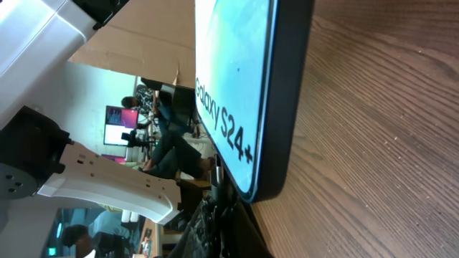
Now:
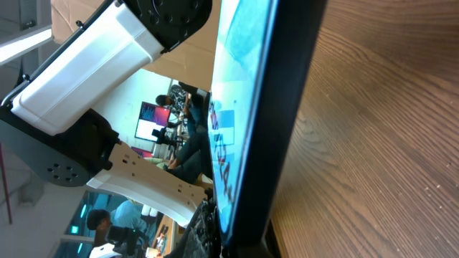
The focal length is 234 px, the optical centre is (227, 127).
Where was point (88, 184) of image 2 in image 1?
[39, 193]
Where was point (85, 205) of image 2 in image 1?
[60, 224]
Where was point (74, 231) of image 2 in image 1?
[51, 253]
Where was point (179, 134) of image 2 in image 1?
[151, 134]
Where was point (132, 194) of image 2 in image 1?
[95, 197]
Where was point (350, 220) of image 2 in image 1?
[321, 187]
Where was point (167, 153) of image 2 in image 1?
[141, 155]
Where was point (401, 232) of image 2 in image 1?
[368, 188]
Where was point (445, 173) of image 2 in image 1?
[400, 125]
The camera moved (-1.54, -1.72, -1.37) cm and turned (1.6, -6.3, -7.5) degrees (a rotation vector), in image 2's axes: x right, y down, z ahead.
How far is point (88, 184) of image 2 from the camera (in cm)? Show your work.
Match in image 1: (39, 193)
Lens distortion: small
Corrected for the turn = (39, 193) rotated by (-1.6, 6.3, 7.5) degrees = (70, 173)
Parallax in x = 70 - 88 = -18 px
Pixels from centre = 70 - 227 = -157 px
Depth = (focal length × move right - pixels from centre × move ahead) / parallax = (234 × (-1.54) - (-157) × (-1.37)) / (-18) = (-360.36 - 215.09) / (-18) = -575.45 / (-18) = 32.0 cm
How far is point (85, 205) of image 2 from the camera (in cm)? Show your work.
Match in image 1: (60, 224)
Lens distortion: small
Corrected for the turn = (60, 224) rotated by (-1.6, 6.3, 7.5) degrees = (84, 205)
Parallax in x = 84 - 85 = -1 px, too small to triangulate
Depth by eye ≈ 402.4 cm
